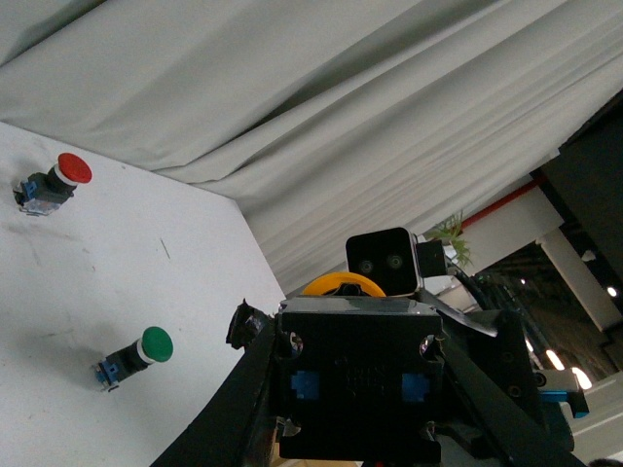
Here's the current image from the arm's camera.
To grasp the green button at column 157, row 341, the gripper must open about 3 centimeters.
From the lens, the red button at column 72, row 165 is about 42 centimeters away.
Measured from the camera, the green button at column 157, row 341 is 39 centimeters away.
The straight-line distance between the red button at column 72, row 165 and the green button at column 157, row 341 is 21 centimeters.
